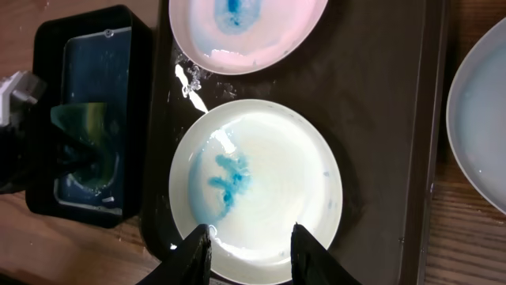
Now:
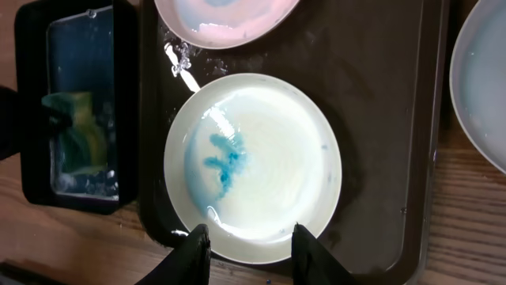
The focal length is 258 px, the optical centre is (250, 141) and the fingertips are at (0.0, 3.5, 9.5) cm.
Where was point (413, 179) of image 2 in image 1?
[410, 209]
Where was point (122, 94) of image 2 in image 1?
[133, 111]
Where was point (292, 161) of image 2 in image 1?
[295, 186]
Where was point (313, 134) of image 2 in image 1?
[316, 160]
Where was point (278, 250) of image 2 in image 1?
[277, 273]
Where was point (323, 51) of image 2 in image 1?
[329, 83]
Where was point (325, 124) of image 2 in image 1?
[328, 152]
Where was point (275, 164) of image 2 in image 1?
[278, 187]
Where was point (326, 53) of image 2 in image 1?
[331, 85]
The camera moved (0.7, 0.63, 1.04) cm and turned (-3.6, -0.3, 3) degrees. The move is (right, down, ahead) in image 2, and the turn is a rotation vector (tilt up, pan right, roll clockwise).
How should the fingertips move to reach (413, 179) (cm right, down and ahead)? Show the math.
Match in image 1: (410, 209)
Lens distortion: small
Without the rotation = (410, 209) rotated by (3.6, 0.3, -3) degrees = (413, 184)
Disparity in y = 184 - 179 = 5 px, too small to triangulate
Depth by eye ≈ 21.5 cm
Right of the camera = (x - centre x) × depth / focal length = (413 - 250) × 21.5 / 258 = 13.6 cm
Down from the camera = (y - centre y) × depth / focal length = (179 - 141) × 21.5 / 258 = 3.2 cm
From the fingertips = (right, down, depth) - fingertips = (13.6, 3.2, 21.5) - (0.0, 3.5, 9.5) = (13.6, -0.3, 12.0) cm
If I closed now, would that point be between the fingertips? no
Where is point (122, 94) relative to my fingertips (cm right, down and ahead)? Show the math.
Match in image 1: (133, 111)
Lens distortion: small
Without the rotation = (133, 111) rotated by (3.6, 0.3, -3) degrees = (132, 101)
Disparity in x = 132 - 122 = 10 px
Pixels from centre = 132 - 250 = -118 px
Depth = (focal length × move right - pixels from centre × move ahead) / disparity = (258 × 0.7 - (-118) × 1.04) / 10 = (180.6 - (-122.72)) / 10 = 303.32 / 10 = 30.3 cm
Right of the camera ≈ -15.2 cm
Down from the camera ≈ -5.6 cm
From the fingertips = (right, down, depth) - fingertips = (-15.2, -5.6, 30.3) - (0.0, 3.5, 9.5) = (-15.2, -9.1, 20.8) cm
If I closed now, would that point be between the fingertips? no
